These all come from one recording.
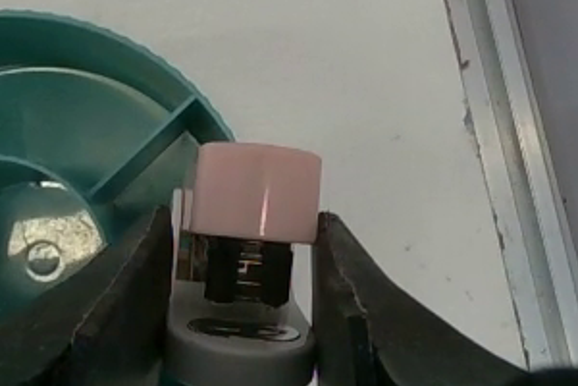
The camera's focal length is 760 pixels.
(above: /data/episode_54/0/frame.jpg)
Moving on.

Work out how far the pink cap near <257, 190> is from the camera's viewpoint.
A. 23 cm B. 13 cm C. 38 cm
B
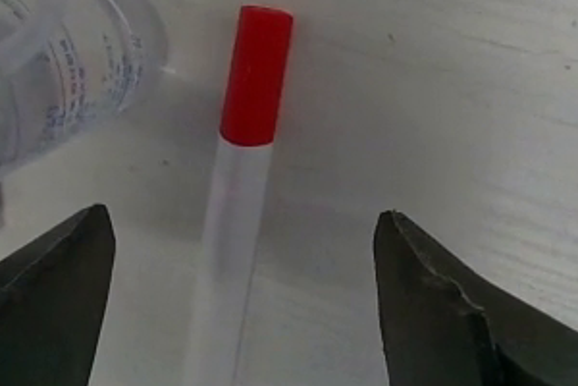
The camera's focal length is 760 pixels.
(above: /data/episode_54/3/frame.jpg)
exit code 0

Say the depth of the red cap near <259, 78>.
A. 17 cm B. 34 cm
A
